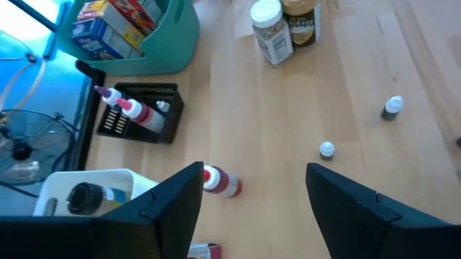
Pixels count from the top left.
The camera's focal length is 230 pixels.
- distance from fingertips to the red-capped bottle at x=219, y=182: 188 millimeters.
